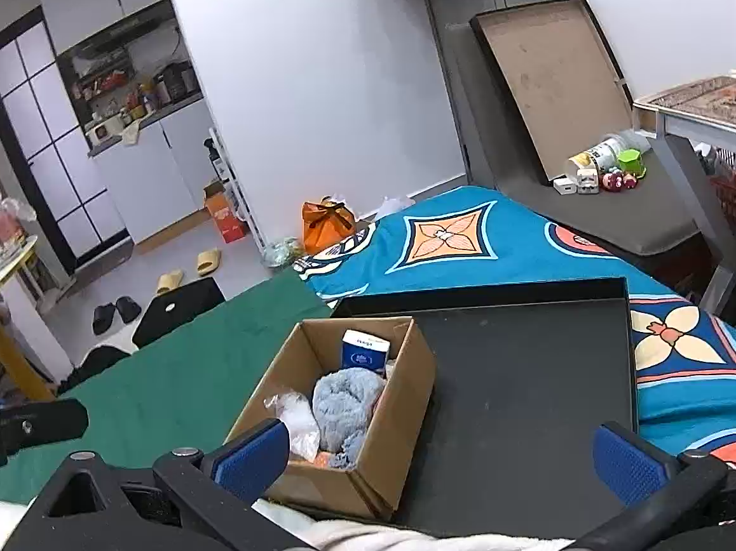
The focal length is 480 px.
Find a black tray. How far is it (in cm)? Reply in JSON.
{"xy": [534, 362], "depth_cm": 54.4}
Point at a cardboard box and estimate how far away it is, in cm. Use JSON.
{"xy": [368, 491], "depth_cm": 38.3}
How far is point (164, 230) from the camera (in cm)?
258.0
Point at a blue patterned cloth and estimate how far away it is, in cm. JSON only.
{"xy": [714, 390], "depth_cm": 43.8}
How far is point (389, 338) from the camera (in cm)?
52.7
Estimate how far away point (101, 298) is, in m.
2.26
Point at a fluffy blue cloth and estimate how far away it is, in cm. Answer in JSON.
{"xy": [347, 396], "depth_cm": 47.9}
